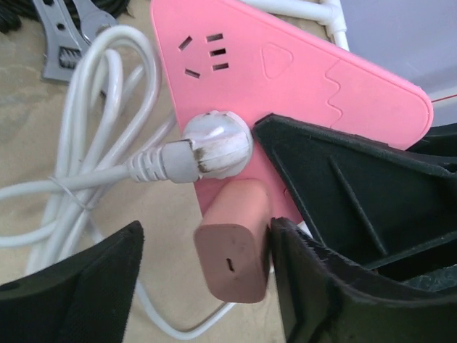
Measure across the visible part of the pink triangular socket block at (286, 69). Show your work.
Actual size ≈ 10.6 cm
Edge pixels: (162, 58), (404, 80)
Size in the image = sqrt((404 - 162)^2 + (80 - 58)^2) = 243 px
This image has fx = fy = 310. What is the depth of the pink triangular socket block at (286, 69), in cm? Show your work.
Depth = focal length * actual size / size in the image = 310 * 10.6 / 243 = 13.5 cm
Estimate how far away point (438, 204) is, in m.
0.13
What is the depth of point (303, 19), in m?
0.51
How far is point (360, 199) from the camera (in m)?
0.14
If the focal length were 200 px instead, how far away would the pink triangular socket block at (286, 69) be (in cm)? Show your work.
Depth = focal length * actual size / size in the image = 200 * 10.6 / 243 = 8.7 cm
